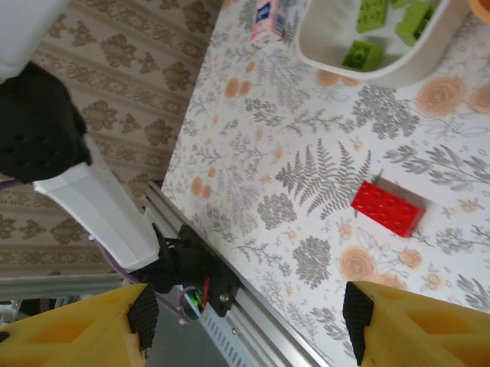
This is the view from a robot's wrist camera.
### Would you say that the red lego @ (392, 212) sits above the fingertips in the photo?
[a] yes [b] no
a

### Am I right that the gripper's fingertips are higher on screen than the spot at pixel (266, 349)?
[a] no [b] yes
b

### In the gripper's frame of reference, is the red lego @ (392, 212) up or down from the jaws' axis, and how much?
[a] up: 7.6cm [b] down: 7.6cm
b

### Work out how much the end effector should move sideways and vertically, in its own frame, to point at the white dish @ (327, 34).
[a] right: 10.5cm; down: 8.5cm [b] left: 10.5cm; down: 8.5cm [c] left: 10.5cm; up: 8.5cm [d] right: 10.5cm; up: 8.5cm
d

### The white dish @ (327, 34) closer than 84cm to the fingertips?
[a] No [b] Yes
b

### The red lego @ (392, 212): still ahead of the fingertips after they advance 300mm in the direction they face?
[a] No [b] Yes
a

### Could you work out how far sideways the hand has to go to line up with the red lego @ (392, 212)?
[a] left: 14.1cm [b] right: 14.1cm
b

